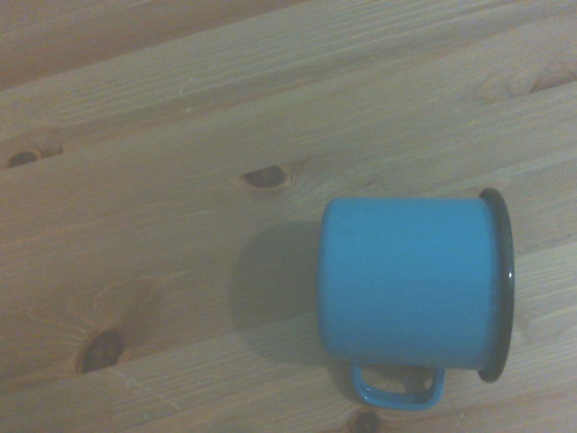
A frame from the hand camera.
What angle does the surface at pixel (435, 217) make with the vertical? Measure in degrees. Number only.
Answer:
60
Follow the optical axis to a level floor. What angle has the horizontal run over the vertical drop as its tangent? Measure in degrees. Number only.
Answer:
17
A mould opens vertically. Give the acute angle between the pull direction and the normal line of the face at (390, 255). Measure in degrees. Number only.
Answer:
7
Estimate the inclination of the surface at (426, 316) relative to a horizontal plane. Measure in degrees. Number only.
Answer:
28
